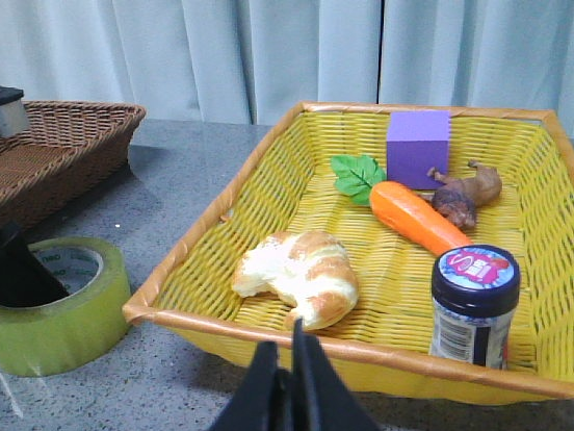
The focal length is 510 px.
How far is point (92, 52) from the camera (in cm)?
83.1
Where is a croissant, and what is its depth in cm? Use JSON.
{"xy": [305, 268], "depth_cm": 36.9}
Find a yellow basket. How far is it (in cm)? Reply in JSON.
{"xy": [547, 218], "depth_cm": 43.3}
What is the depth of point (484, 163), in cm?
56.2
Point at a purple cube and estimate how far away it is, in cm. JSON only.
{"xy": [418, 134], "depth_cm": 50.8}
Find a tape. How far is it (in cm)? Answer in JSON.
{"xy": [55, 337], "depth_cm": 34.7}
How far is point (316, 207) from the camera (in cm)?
52.9
